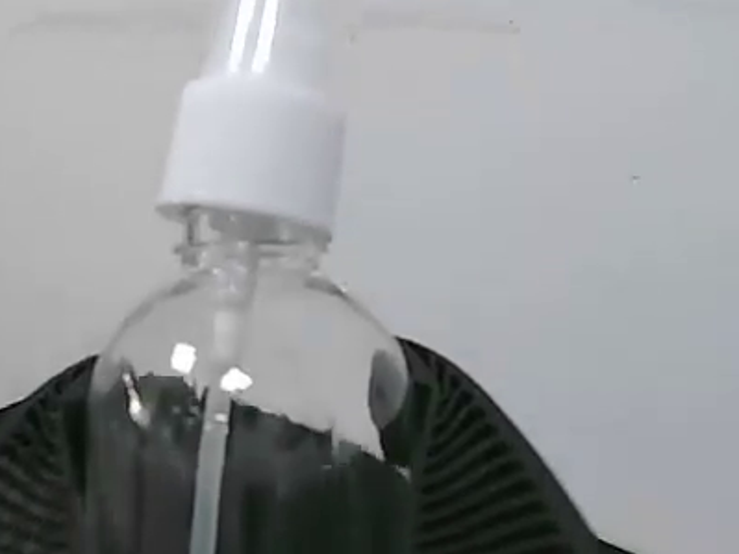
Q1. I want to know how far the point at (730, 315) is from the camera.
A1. 35.5cm

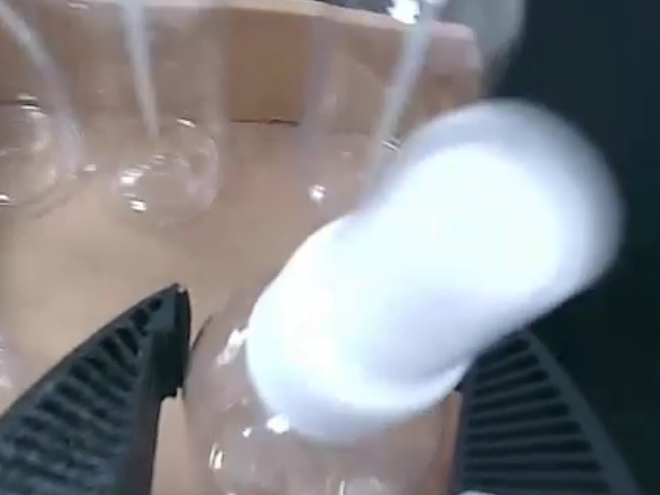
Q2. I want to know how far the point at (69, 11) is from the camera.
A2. 13.1cm

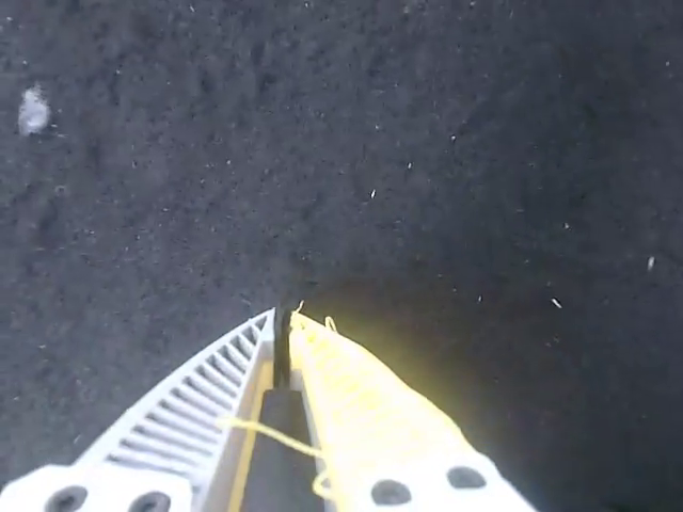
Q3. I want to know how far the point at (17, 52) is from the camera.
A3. 14.5cm

